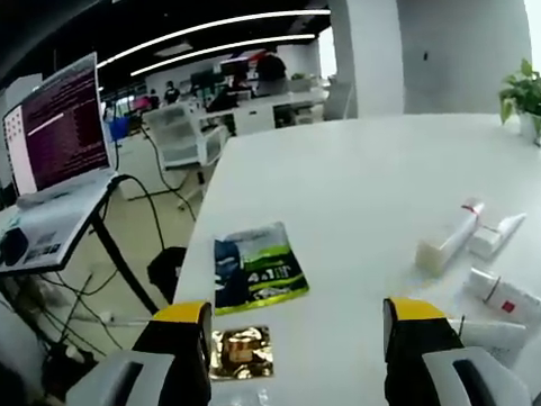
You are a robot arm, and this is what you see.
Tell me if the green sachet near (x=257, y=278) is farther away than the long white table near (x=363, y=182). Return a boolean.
false

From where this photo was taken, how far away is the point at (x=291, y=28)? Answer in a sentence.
The depth at the point at (x=291, y=28) is 387.8 cm.

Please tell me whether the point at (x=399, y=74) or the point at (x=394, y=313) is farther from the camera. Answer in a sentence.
Between the point at (x=394, y=313) and the point at (x=399, y=74), the one that lies farther from the camera is the point at (x=399, y=74).

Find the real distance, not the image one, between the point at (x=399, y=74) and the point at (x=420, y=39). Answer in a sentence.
The segment joining the point at (x=399, y=74) and the point at (x=420, y=39) has a length of 85.7 cm.

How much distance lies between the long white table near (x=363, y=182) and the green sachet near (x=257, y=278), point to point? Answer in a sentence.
A straight line from the long white table near (x=363, y=182) to the green sachet near (x=257, y=278) would be 31.2 cm long.

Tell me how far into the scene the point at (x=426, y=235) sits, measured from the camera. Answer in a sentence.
Measured from the camera, the point at (x=426, y=235) is 29.6 cm away.

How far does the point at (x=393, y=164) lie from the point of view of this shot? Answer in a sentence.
Relative to the camera, the point at (x=393, y=164) sits at a depth of 53.7 cm.

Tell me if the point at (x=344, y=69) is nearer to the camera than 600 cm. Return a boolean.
true

